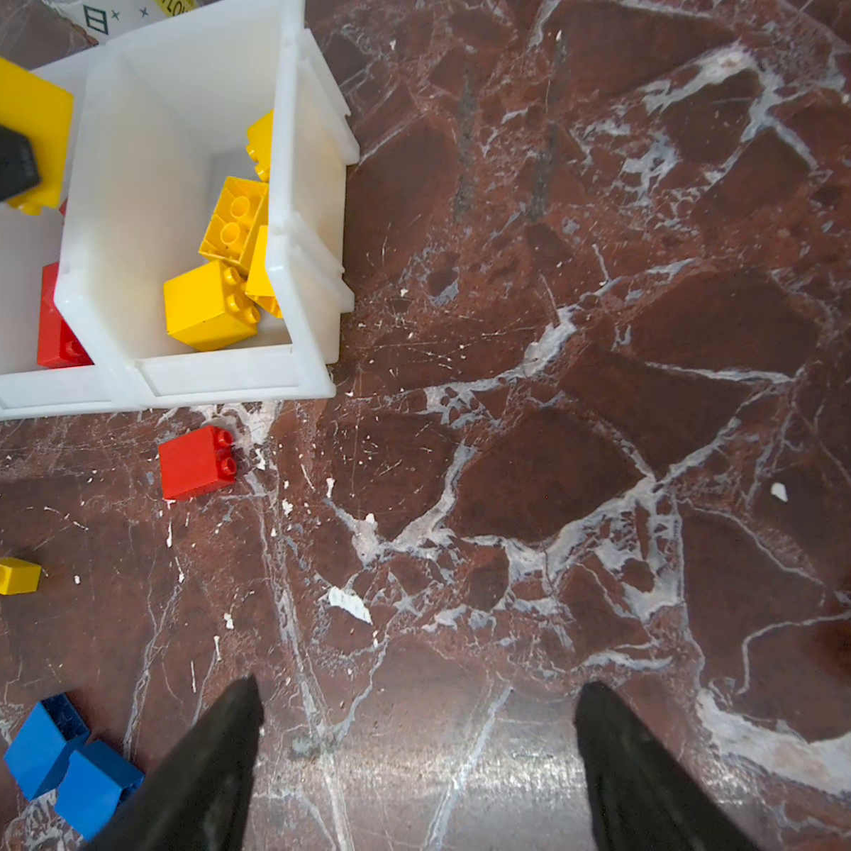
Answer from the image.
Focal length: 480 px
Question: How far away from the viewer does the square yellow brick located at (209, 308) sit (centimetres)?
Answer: 26.6 cm

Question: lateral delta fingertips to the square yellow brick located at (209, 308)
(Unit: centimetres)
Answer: left 10.8 cm

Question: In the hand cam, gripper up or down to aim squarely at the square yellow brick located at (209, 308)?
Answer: up

